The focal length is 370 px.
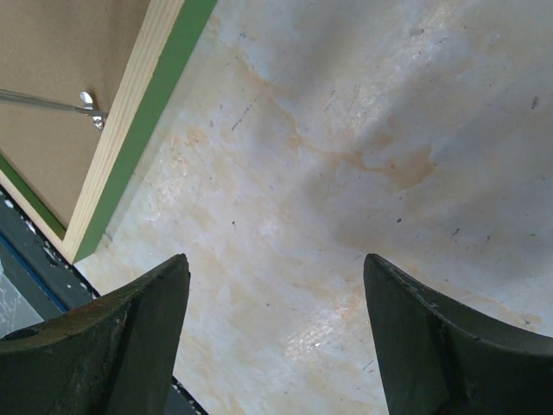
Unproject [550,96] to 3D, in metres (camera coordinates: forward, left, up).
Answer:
(0.116, -0.088, 0.035)

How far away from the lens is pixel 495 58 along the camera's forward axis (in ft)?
0.39

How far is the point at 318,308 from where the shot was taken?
0.20 metres

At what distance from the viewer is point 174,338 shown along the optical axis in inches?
5.03

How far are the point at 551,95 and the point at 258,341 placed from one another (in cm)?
20.2

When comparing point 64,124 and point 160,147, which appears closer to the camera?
point 160,147

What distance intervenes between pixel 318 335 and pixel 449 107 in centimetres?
14.1

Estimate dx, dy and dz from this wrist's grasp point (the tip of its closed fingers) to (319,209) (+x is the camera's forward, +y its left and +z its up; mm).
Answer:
(30, -20, 20)

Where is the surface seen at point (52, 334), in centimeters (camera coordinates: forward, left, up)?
(7.3, 4.4, -2.5)

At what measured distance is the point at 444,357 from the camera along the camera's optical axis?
0.248ft

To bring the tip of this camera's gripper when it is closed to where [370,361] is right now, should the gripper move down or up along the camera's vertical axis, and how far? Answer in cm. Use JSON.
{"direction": "down", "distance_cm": 6.2}

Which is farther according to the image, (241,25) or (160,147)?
(160,147)

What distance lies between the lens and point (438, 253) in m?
0.16

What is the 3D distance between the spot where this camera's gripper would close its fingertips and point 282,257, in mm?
55

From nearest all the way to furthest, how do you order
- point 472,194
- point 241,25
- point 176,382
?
1. point 472,194
2. point 241,25
3. point 176,382

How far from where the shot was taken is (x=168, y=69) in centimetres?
18.0

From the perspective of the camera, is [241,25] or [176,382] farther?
[176,382]

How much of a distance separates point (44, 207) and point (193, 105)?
7.16 inches

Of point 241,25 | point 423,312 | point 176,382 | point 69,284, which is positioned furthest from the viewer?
point 69,284

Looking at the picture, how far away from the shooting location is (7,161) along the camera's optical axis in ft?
0.98

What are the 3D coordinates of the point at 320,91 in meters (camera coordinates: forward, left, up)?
(0.155, -0.019, 0.048)

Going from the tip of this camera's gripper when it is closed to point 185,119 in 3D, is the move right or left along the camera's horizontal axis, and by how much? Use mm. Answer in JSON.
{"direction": "left", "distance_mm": 48}

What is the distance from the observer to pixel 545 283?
13.8cm

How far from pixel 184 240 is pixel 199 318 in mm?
64

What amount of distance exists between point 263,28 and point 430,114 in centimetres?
7.7

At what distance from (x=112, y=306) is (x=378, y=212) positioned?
11.3cm

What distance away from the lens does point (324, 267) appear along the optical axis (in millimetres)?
191
